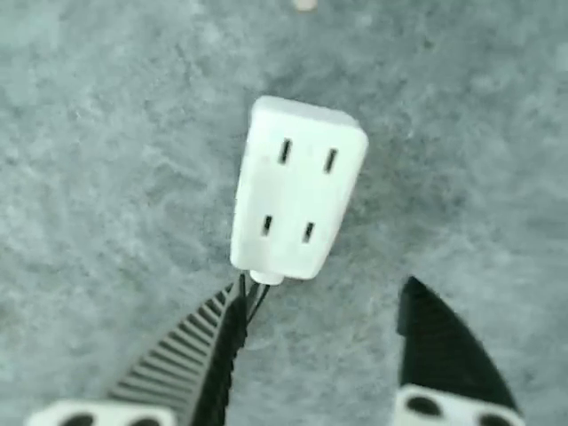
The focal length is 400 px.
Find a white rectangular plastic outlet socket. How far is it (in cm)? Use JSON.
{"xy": [304, 151], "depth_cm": 10.1}
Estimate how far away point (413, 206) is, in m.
0.134
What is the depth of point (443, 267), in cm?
14.4
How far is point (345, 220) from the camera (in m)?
0.135
